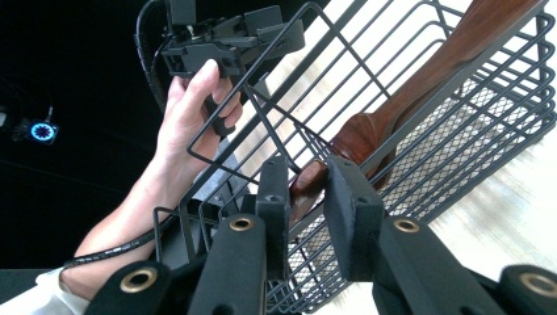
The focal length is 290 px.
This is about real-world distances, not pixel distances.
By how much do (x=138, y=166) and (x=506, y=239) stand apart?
120.4cm

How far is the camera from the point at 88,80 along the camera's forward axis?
90.2 cm

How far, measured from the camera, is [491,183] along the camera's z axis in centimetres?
19.2

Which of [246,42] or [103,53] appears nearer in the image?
[246,42]

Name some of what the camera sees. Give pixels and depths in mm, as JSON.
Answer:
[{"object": "dark wooden spoon handle", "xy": [315, 180], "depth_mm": 97}]

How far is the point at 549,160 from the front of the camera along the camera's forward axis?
0.177 m

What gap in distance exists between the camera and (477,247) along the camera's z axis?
0.185m

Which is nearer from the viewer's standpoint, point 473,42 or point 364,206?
point 364,206

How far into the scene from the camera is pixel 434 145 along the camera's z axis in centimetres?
22.6

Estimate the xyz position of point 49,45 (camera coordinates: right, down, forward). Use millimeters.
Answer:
(-638, -313, 790)

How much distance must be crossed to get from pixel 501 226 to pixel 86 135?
1.184 metres

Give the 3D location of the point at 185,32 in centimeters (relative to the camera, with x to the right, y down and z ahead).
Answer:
(-8.3, -11.3, 25.6)

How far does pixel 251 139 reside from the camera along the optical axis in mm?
396

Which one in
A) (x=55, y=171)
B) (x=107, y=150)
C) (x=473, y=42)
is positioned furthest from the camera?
(x=107, y=150)

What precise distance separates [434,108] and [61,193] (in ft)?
3.860

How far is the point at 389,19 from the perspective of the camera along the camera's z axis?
11.94 inches

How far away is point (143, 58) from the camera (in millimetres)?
283

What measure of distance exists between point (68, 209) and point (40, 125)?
0.295m
